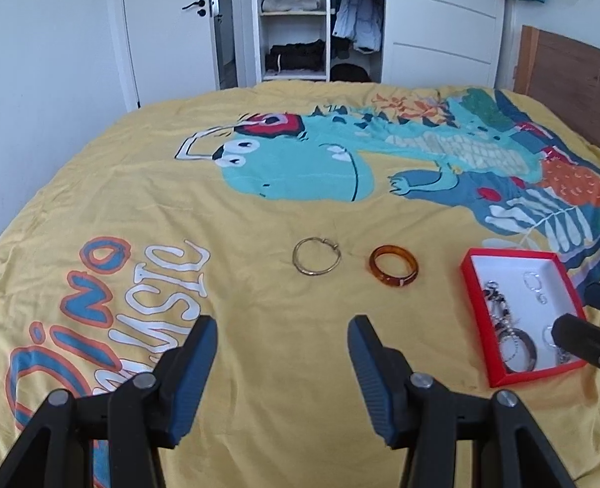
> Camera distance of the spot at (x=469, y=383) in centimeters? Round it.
29
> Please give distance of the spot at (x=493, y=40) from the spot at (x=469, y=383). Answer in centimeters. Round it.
185
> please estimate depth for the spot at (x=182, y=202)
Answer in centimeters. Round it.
54
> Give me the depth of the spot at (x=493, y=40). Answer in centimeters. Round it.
120
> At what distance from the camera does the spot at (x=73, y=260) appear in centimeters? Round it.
42
